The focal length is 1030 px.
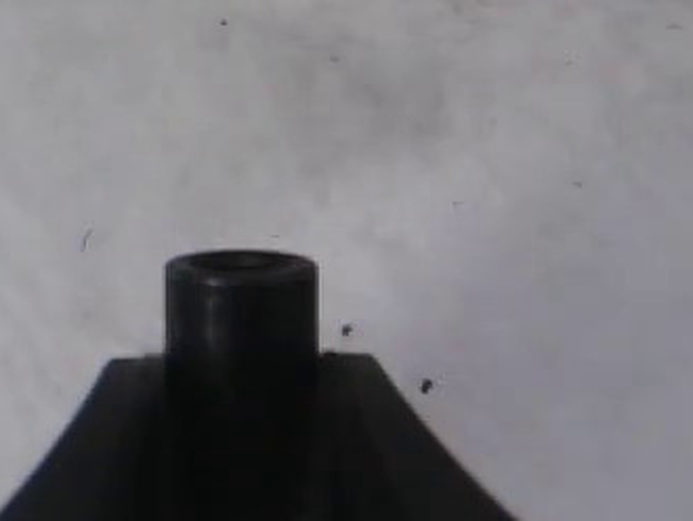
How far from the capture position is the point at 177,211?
225 millimetres

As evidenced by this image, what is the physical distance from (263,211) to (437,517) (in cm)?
14.9

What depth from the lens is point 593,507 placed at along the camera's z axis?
9.73 inches

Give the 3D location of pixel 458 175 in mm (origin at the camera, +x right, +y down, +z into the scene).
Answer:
(25, -19, 235)

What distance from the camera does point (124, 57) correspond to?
0.220m

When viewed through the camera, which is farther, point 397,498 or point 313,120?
point 313,120

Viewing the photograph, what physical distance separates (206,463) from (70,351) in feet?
0.408

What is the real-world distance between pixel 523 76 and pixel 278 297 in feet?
0.469

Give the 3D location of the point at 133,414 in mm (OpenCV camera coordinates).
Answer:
(-20, 15, 99)

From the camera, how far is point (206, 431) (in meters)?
0.109

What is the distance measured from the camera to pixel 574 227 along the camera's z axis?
0.788 ft

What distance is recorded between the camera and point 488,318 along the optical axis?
0.239 meters

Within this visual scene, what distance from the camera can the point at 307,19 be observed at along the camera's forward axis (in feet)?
0.740

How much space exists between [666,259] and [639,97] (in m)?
0.037

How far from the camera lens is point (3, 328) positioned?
0.728ft

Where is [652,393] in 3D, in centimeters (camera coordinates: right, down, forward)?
(6.7, 2.9, 24.7)

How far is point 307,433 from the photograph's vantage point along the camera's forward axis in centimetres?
11.2

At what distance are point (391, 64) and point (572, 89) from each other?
0.134 ft

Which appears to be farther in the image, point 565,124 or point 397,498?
point 565,124

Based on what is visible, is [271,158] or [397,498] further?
[271,158]
